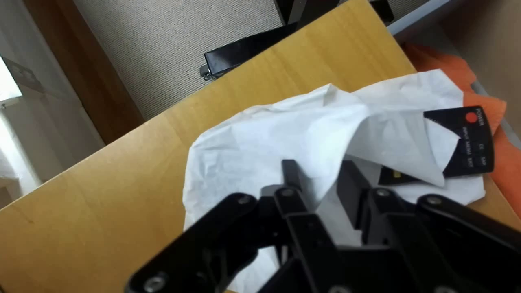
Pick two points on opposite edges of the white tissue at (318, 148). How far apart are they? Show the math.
Real size ≈ 18.5 cm
Edge pixels: (187, 160), (457, 136)
Size in the image = √((457 − 187)² + (160 − 136)²) = 271 px
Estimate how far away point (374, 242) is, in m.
0.12
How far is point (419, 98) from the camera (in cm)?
23.2
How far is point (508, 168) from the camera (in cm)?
43.3
